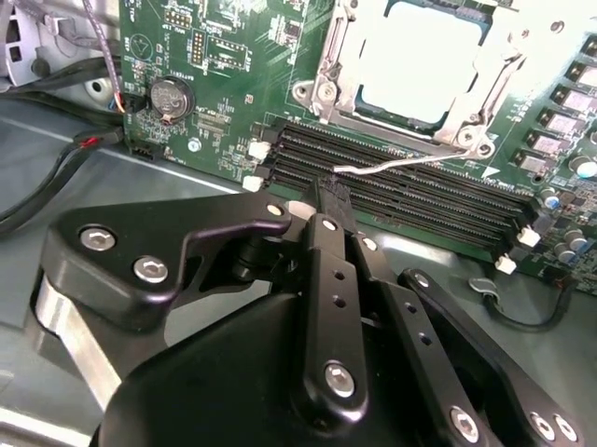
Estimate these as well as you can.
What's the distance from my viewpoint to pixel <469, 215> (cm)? 20.1 centimeters.
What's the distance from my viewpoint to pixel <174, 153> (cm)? 21.8 centimeters.
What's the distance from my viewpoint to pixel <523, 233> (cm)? 18.2 centimeters.
